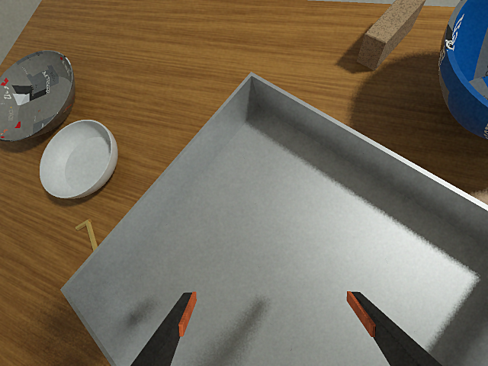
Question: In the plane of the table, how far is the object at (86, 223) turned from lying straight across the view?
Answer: 61°.

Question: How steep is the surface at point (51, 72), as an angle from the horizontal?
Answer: 45°.

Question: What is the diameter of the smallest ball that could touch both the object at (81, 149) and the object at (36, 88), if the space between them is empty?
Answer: 2.3 cm.

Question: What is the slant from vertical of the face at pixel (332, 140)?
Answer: 0°.

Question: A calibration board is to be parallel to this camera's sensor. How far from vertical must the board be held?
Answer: 70°.

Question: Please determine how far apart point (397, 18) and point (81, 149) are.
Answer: 38.0 cm.

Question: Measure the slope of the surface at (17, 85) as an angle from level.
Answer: 47°.

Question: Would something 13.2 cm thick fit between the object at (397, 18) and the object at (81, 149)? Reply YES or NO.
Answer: YES.

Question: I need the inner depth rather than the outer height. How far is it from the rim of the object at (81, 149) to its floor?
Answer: 2.1 cm.

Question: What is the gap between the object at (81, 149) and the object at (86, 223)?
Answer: 2.6 cm.

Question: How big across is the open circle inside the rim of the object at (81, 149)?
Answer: 9.3 cm.

